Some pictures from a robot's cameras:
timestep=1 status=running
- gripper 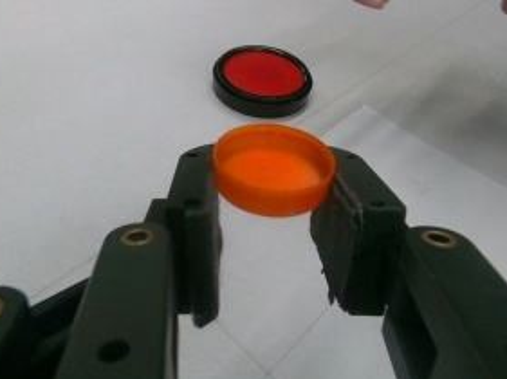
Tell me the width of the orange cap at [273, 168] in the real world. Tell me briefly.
3.1 cm
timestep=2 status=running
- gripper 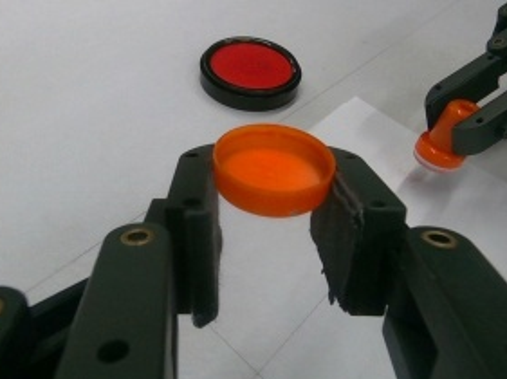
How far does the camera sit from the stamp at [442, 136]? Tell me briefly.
Estimated at 19.9 cm.
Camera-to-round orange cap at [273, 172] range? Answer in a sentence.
That's 10.7 cm.
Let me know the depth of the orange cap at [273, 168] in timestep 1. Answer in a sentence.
The depth is 10.9 cm.
